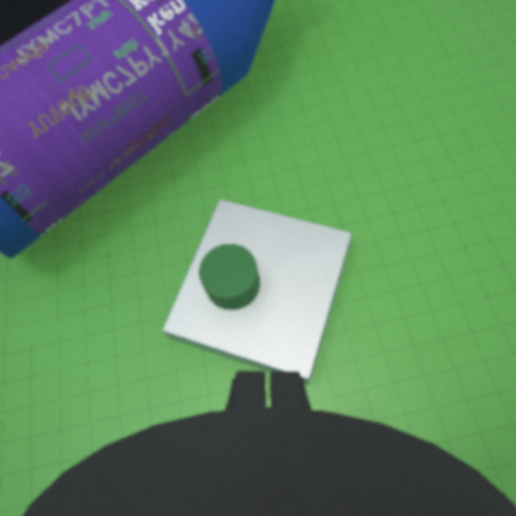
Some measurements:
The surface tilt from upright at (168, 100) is 9 degrees.
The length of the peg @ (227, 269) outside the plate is 0.6 in.
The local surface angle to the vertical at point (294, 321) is 90 degrees.
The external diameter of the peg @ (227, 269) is 0.9 in.
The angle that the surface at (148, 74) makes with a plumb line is 32 degrees.
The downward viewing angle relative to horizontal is 65 degrees.
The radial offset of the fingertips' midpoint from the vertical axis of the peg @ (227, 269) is 2.2 in.
